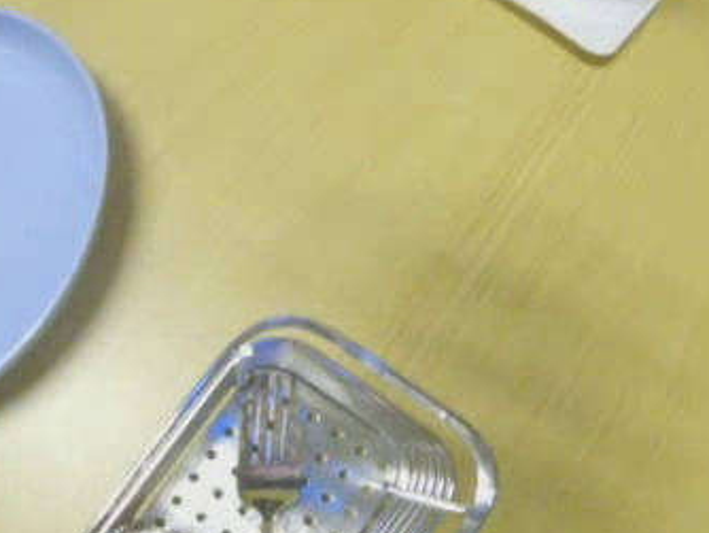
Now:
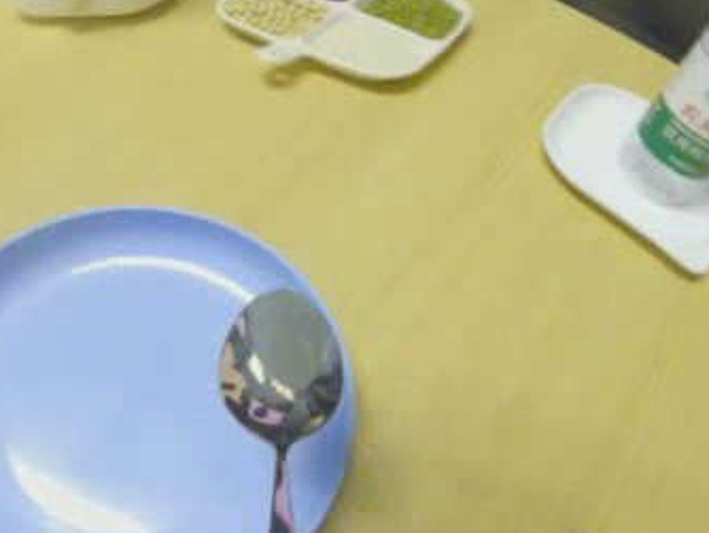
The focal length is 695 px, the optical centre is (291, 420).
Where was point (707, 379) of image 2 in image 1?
[605, 170]
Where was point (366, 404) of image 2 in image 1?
[168, 186]
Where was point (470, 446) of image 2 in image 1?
[281, 231]
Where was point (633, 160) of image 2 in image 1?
out of view
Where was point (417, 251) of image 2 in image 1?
[240, 25]
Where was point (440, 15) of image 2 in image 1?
out of view
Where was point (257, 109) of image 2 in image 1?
out of view
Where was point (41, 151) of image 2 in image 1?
out of view
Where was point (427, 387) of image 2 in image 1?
[234, 165]
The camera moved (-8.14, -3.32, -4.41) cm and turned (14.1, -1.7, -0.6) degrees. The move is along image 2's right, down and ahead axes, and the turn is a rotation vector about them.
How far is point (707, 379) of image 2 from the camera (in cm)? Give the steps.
Match in image 1: (605, 170)
Lens distortion: too large to triangulate
Depth by eye ≈ 34.9 cm
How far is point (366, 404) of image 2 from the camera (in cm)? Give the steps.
Match in image 1: (168, 186)
Lens distortion: too large to triangulate
Depth by eye ≈ 33.1 cm
